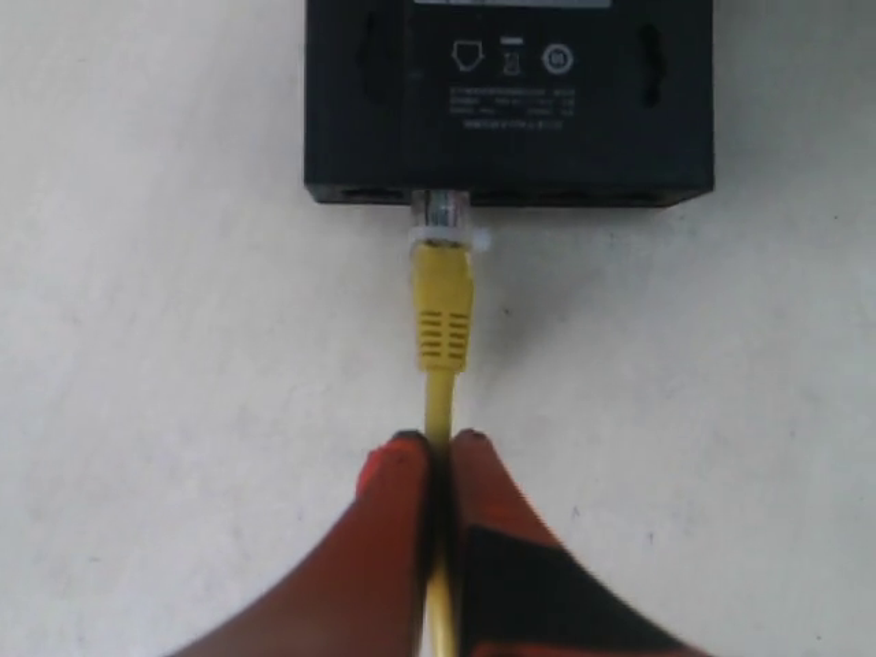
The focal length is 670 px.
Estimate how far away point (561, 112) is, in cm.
12.7
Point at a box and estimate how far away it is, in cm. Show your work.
Location: (548, 137)
Edges: (304, 104), (712, 104)
Size in pixels = 712 - 304 = 408 px
True size ≈ 7.7 cm
Depth = focal length × true size / size in pixels = 670 × 7.7 / 408 = 12.6 cm
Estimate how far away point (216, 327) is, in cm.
14.7
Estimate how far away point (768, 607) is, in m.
0.155
